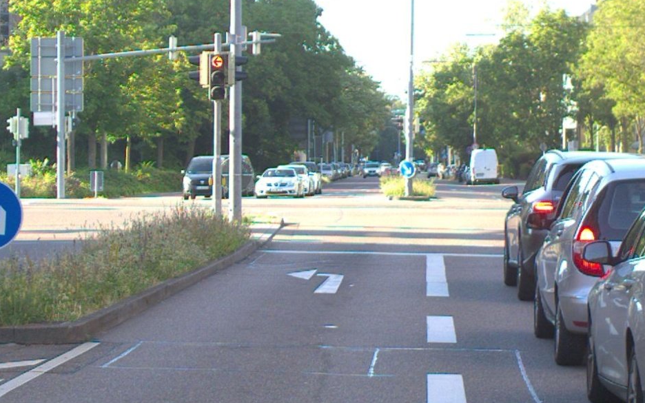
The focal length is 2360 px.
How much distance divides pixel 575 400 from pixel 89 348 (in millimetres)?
4604

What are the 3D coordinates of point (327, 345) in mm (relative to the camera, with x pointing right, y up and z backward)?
(41, -1192, -19693)

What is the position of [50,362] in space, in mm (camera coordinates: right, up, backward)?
(-2002, -1183, -17368)

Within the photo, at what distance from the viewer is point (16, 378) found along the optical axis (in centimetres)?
1628

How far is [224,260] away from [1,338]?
10.8m

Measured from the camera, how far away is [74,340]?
19.1 meters

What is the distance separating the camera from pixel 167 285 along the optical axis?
79.5ft

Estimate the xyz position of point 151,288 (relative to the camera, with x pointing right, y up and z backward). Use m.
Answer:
(-1.69, -0.86, -23.32)

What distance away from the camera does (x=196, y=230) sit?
30855 millimetres

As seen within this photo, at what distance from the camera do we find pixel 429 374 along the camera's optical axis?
17.3m

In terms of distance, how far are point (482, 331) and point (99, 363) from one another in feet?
16.4

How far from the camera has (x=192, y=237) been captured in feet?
99.8

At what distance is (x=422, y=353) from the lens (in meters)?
19.1

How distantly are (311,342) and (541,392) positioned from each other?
3.99 meters

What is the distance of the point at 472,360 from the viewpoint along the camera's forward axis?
18557 millimetres

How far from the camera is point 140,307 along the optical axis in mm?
21474
